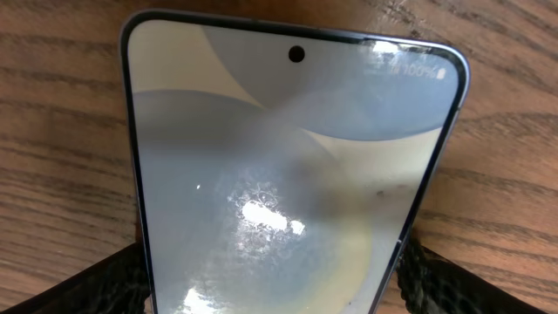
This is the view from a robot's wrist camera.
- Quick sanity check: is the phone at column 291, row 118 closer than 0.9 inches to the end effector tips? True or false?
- false
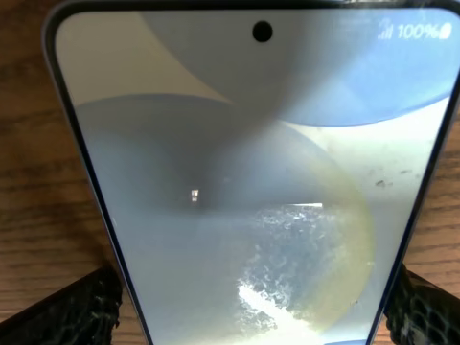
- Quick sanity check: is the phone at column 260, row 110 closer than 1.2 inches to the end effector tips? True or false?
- false
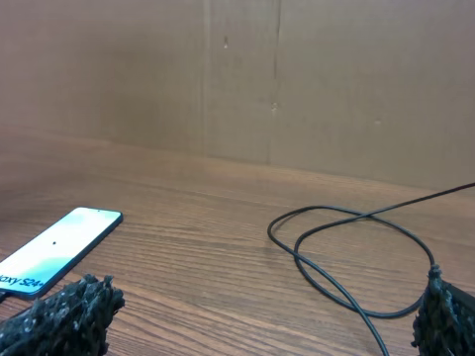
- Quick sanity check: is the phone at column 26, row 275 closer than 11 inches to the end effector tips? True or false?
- false
